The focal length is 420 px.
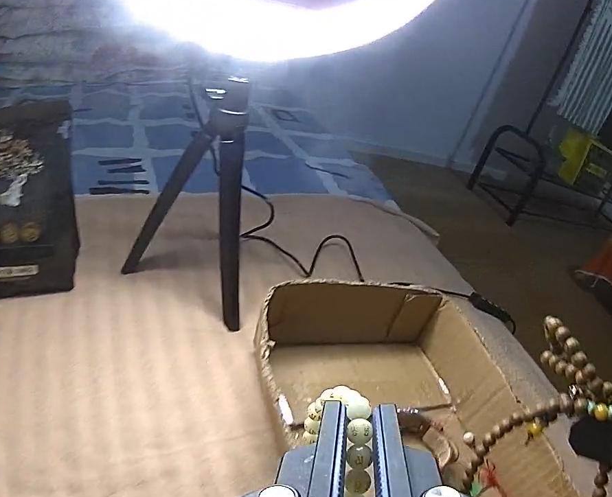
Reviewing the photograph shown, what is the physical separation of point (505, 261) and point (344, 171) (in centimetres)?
93.9

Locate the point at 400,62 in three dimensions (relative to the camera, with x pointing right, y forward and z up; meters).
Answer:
(0.393, 1.721, 0.835)

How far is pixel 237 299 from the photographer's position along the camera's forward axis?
360 mm

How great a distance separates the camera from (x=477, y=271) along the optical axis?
1.30 metres

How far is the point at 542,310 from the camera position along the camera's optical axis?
1207mm

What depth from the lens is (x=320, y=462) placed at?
0.09 meters

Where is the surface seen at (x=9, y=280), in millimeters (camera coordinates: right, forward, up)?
(-260, 303, -17)

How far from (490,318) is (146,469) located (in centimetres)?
42.1

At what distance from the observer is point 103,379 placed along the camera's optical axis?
275mm

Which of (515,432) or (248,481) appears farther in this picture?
(515,432)

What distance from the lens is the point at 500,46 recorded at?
70.29 inches

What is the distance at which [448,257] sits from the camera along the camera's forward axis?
4.343 ft

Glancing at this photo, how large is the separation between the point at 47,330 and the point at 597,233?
8.977 ft

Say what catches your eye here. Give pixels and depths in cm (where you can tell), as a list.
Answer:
- open cardboard box (538, 471): 23.8 cm
- pale cream bead bracelet (356, 458)

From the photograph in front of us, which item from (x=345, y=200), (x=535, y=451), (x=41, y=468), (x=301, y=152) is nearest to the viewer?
(x=41, y=468)

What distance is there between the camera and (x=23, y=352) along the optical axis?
270 millimetres

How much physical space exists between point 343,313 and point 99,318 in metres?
0.21

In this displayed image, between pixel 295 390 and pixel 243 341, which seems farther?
pixel 243 341
